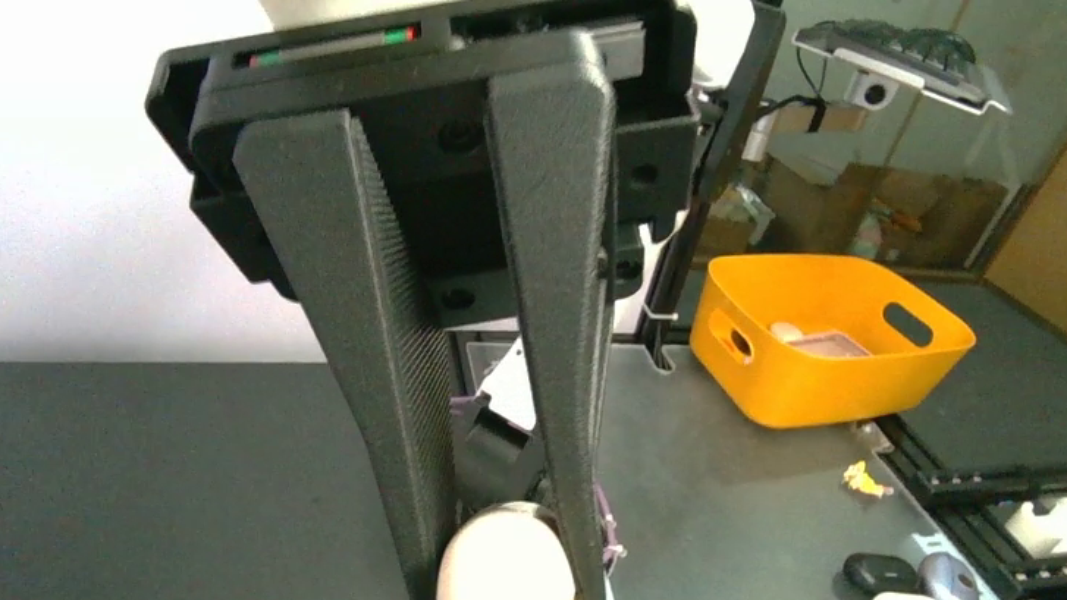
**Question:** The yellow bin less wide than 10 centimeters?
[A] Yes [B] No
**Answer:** [B] No

